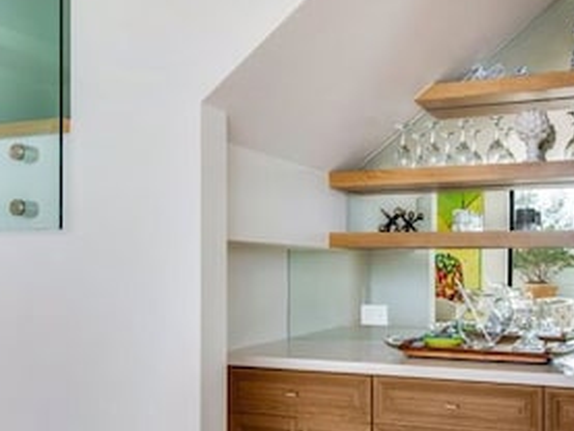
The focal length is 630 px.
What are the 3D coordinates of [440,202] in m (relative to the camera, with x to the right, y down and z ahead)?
(0.76, -0.06, 3.05)

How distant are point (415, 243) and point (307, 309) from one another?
767mm

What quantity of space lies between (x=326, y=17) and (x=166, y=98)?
1.78 ft

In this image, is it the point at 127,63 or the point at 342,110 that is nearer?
the point at 127,63

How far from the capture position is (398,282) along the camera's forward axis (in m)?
3.24

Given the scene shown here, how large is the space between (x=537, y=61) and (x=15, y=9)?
85.8 inches

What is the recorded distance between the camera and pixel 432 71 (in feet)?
8.80

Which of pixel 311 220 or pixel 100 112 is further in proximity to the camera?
pixel 311 220

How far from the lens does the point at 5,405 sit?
223 centimetres

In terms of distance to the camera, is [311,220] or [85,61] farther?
[311,220]

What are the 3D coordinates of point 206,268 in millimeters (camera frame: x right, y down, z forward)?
(-235, 165, 1942)

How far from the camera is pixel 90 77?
7.13 feet

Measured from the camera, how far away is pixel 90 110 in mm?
2164

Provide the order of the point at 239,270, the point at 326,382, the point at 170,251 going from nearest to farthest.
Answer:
the point at 170,251 → the point at 326,382 → the point at 239,270

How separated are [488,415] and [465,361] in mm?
266

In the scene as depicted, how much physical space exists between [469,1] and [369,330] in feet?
5.42

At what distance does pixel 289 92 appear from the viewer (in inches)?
87.2

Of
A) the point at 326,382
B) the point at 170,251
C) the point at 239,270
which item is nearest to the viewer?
the point at 170,251

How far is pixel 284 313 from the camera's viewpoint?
310 cm

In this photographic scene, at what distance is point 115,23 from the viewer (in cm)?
215

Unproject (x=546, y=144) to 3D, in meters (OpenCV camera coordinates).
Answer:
(1.09, -0.30, 2.58)

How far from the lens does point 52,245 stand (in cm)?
220

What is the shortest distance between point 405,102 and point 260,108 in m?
0.85
